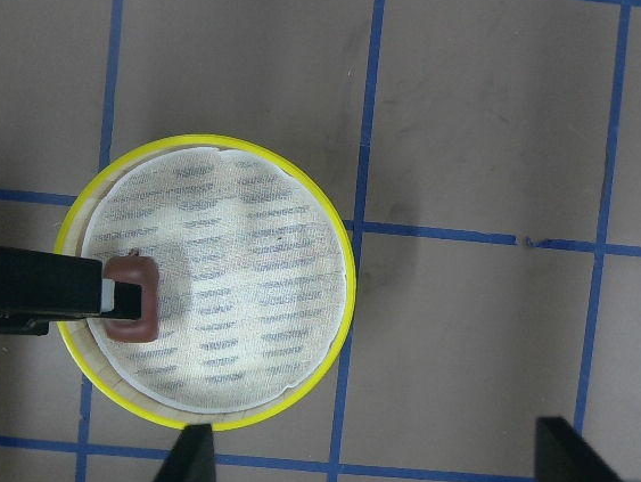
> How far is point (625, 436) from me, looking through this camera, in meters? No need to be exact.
Around 0.52m.
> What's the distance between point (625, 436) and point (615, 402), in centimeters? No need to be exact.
Around 4cm.
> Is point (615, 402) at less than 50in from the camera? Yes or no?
Yes.
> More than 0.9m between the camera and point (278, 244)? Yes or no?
No.
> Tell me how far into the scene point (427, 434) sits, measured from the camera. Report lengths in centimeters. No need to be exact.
Around 52cm.
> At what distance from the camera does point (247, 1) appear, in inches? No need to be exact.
Around 19in.
